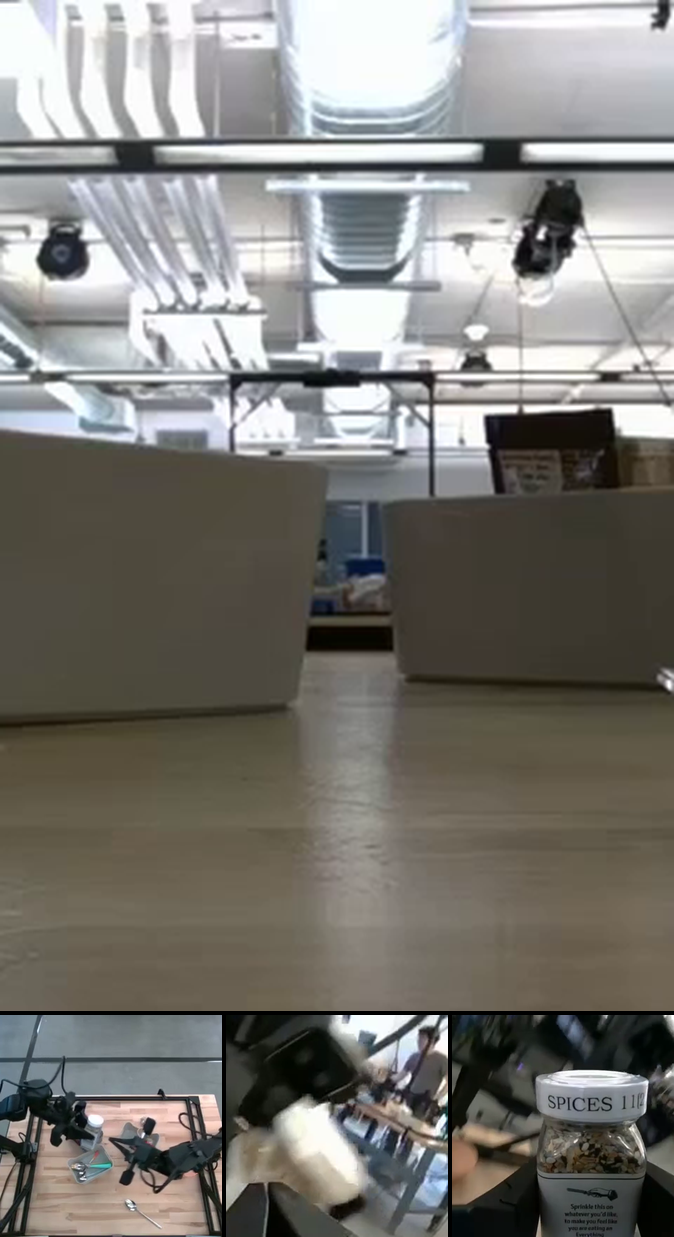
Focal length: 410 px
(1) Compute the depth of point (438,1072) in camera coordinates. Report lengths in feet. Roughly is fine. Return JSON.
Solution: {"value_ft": 14}
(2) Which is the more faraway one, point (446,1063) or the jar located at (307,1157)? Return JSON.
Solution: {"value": "point (446,1063)"}
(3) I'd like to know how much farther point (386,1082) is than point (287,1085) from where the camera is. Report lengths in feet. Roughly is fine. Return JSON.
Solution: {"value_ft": 13}
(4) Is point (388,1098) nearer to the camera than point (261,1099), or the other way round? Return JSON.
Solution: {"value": "point (261,1099)"}
